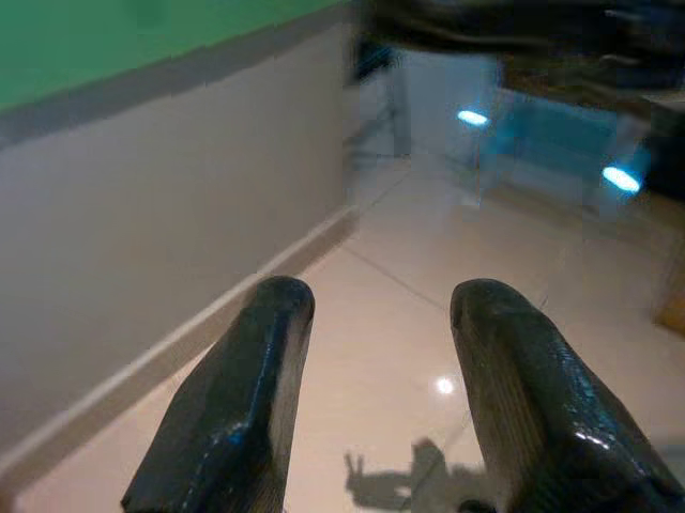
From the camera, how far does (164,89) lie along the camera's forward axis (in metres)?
0.582

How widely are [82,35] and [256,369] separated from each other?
559 mm

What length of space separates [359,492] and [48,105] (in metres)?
0.751

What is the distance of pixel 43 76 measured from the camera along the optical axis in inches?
18.31

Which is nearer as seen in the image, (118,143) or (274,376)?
(274,376)

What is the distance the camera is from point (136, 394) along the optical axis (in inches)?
33.90

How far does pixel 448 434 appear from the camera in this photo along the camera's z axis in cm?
84.4

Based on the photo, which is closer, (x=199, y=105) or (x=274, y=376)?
(x=274, y=376)

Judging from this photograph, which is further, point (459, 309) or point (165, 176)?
point (165, 176)

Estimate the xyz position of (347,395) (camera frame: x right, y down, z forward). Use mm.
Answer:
(3, 276, 885)

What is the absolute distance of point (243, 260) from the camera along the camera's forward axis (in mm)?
917

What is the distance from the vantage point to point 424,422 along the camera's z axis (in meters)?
0.855

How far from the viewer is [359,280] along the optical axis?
42.30 inches

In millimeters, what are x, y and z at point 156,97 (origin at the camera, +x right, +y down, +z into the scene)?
(-254, -219, 581)

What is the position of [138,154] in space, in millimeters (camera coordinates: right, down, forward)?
(-290, -148, 606)

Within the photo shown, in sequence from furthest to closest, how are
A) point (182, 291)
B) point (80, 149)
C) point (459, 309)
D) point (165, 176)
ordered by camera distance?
point (182, 291) → point (165, 176) → point (80, 149) → point (459, 309)

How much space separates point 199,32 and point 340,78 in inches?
13.81

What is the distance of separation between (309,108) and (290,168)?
0.123 meters

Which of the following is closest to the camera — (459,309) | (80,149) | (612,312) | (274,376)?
(274,376)

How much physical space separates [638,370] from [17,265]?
1136 mm

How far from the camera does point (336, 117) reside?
35.80 inches

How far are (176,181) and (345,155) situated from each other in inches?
16.87

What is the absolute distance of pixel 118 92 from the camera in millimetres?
539
